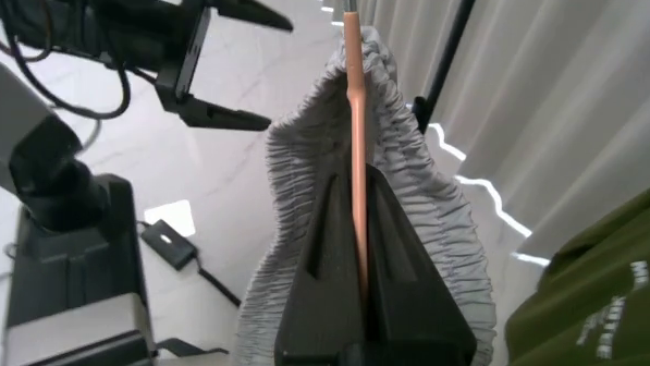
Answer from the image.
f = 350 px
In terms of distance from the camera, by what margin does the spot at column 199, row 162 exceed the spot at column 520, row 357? 36.1 in
